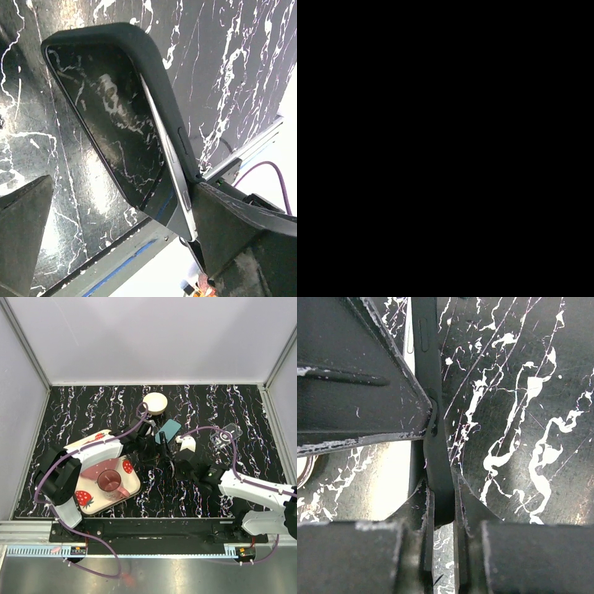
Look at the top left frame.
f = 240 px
Input: Quick one: fingertip distance to the dark case at (143, 56)?
Output: approx. 8.4 centimeters
